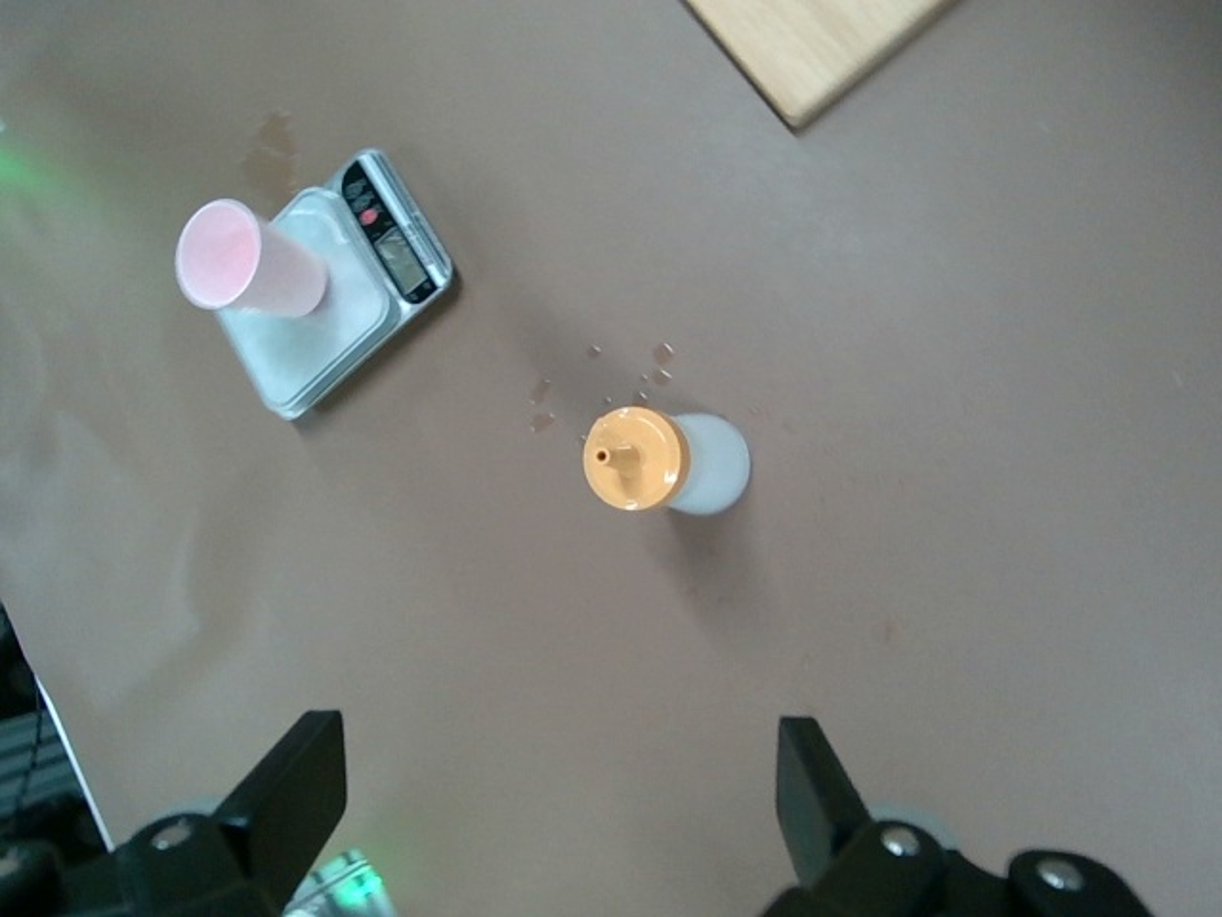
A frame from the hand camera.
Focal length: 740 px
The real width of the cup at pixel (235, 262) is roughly 7 cm.
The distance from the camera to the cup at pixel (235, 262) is 52 cm.
